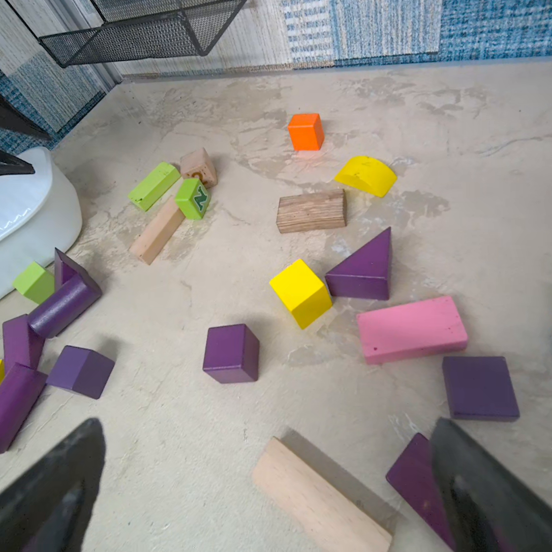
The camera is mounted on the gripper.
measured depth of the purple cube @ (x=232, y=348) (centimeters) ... 22
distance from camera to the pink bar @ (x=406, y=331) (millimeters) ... 208
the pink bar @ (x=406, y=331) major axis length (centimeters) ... 6
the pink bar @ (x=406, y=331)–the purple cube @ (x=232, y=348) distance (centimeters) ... 11
